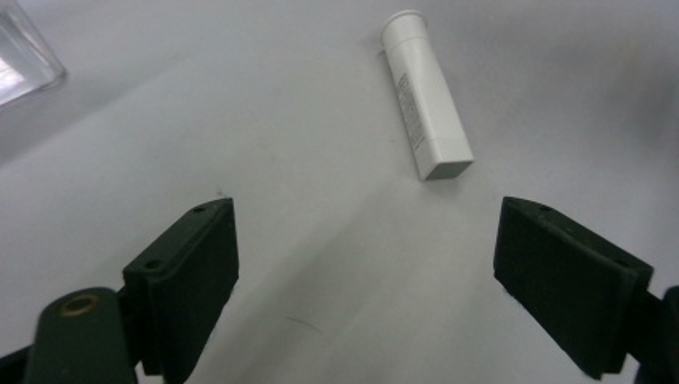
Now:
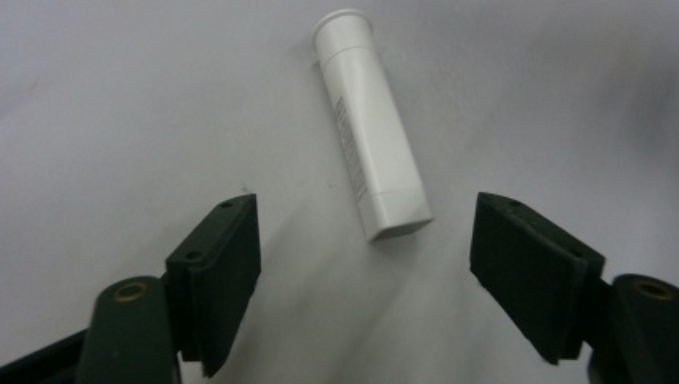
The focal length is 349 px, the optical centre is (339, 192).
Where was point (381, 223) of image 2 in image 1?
[436, 159]
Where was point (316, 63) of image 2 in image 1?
[379, 52]
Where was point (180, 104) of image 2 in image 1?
[279, 75]
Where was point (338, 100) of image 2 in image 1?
[402, 75]
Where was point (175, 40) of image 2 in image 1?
[273, 29]
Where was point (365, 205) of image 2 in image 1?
[421, 151]
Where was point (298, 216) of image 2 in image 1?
[368, 159]
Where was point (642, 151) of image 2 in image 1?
[644, 136]
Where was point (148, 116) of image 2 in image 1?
[256, 81]
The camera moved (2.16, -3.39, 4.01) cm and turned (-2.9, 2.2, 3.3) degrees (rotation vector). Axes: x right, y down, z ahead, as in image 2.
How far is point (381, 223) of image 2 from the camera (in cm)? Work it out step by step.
Same point in image 1: (436, 159)
Lens distortion: small
Without the rotation = (436, 159) rotated by (2.9, -2.2, -3.3) degrees = (420, 136)
Disparity in y = 136 − 223 = -87 px
Pixels from centre = 136 − 192 = -56 px
Depth = (focal length × move down − pixels from centre × move ahead) ÷ disparity = (349 × (-3.39) − (-56) × 4.01) ÷ (-87) = (-1183.11 − (-224.56)) ÷ (-87) = -958.55 ÷ (-87) = 11.0 cm
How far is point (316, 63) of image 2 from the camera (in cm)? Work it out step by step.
Same point in image 1: (379, 52)
Lens distortion: small
Without the rotation = (379, 52) rotated by (2.9, -2.2, -3.3) degrees = (357, 30)
Disparity in x = 357 − 316 = 41 px
Pixels from centre = 357 − 339 = 18 px
Depth = (focal length × move right − pixels from centre × move ahead) ÷ disparity = (349 × 2.16 − 18 × 4.01) ÷ 41 = (753.84 − 72.18) ÷ 41 = 681.66 ÷ 41 = 16.6 cm
